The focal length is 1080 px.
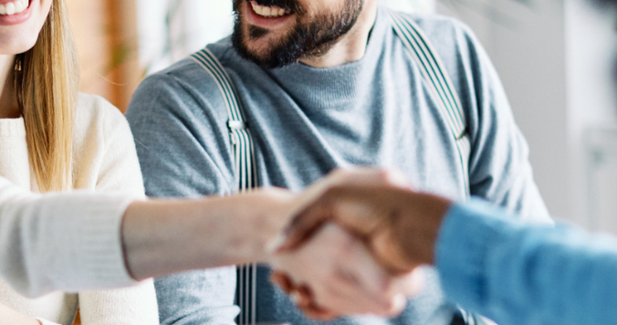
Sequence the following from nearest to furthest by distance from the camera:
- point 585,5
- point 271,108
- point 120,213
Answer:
point 585,5, point 120,213, point 271,108

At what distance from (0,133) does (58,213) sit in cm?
50

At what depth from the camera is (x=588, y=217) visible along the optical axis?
2.52 metres

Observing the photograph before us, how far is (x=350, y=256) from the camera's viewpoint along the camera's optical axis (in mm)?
867

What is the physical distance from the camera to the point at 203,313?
149cm

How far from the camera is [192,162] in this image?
158 centimetres

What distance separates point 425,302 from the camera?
1.72m

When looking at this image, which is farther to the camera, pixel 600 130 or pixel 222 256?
pixel 600 130

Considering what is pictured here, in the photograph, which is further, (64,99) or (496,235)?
(64,99)

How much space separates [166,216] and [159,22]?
3942mm

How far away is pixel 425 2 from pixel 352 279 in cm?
217

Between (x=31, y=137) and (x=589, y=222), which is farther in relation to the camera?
(x=589, y=222)

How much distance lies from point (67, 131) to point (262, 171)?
0.33 m

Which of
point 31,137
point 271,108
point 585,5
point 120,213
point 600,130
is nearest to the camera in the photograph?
point 585,5

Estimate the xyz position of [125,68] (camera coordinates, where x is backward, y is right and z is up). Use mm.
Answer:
(-4879, -833, 429)

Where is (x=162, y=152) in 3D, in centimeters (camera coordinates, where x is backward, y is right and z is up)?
(-159, -22, 1)

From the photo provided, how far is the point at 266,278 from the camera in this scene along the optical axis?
164 centimetres

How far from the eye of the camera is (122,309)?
1.39 m

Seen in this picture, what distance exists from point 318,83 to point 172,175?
30 centimetres

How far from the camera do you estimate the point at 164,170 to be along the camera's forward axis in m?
1.58

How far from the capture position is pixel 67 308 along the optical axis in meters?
1.46

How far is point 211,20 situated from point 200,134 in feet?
9.83

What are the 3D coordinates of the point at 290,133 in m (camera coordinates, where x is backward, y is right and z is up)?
(-1.69, -0.03, 0.05)
